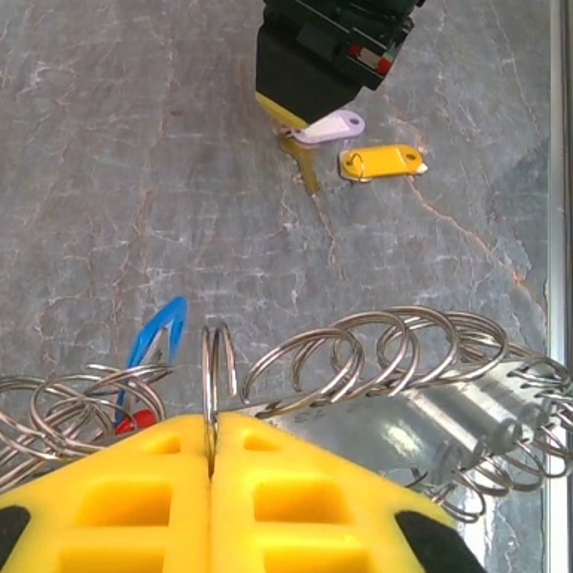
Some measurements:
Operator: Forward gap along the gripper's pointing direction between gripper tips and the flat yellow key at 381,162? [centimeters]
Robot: approximately 26.4 centimeters
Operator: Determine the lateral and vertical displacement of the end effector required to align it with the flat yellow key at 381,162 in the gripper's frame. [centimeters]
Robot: 10.2 centimeters to the right; 4.5 centimeters down
